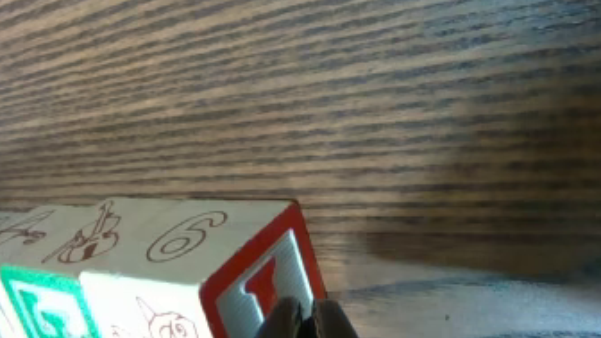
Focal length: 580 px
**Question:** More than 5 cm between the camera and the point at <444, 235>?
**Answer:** yes

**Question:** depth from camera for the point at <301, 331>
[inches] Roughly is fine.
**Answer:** approximately 3 in

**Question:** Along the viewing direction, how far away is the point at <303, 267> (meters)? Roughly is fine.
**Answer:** approximately 0.11 m

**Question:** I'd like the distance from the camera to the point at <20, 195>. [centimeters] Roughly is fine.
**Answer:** approximately 17 cm

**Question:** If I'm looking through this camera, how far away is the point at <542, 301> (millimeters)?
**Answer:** approximately 93 mm

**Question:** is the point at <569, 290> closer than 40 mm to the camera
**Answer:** no

